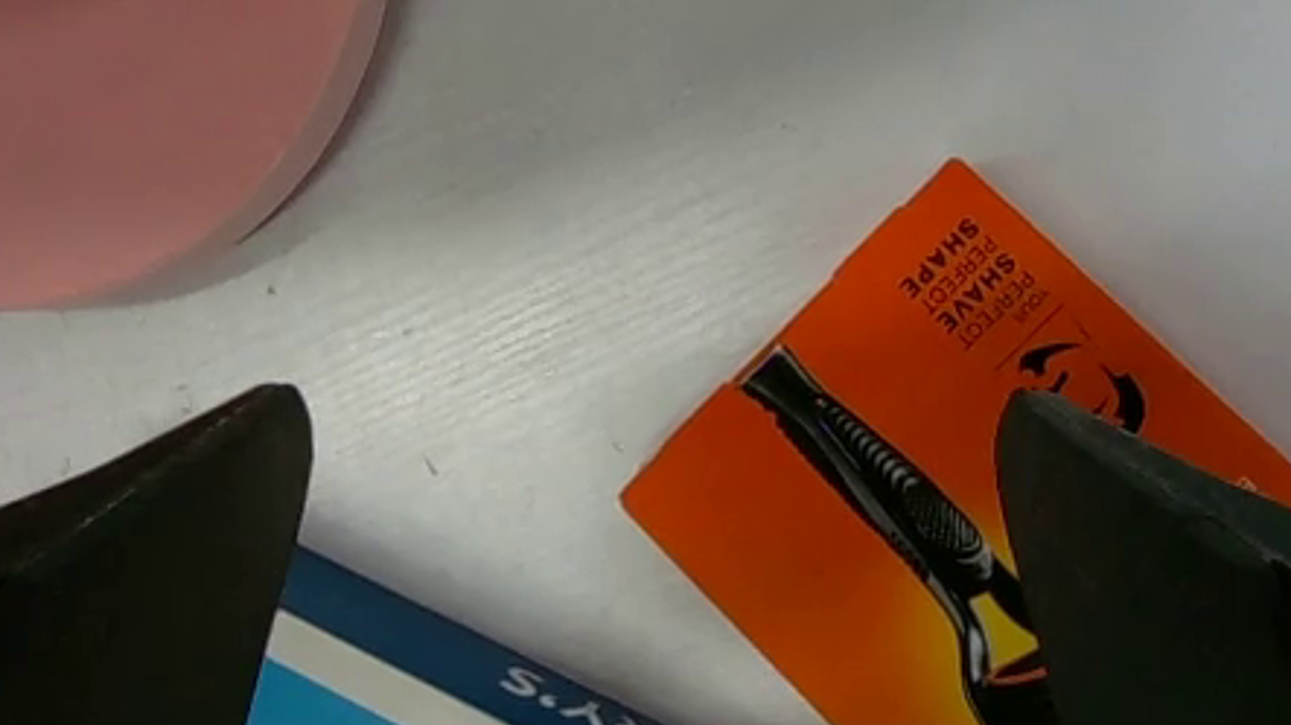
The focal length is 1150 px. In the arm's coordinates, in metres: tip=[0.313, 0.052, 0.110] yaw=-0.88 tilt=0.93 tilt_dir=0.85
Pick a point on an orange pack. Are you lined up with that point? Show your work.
Orange pack: pixel (823, 496)
Where the gripper would land if it went straight down: (739, 357)
Error right in the picture: about 0.020 m
Error up in the picture: about -0.027 m
Picture right, in the arm's axes = (cos(yaw), sin(yaw)) = (cos(-0.88), sin(-0.88)) = (0.637, -0.771)
Picture up, in the arm's axes = (-sin(yaw), cos(yaw)) = (0.771, 0.637)
Move = error right * picture right + error up * picture up = 0.020 * (0.637, -0.771) + (-0.027) * (0.771, 0.637) = (-0.008, -0.033) m
Goal = tip + move = (0.313, 0.052) + (-0.008, -0.033) = (0.305, 0.019) m
Length of the move = sqrt((-0.008)^2 + (-0.033)^2) = 0.034 m
Lined up (within 0.02 m)? 0.034 >= 0.02, so no
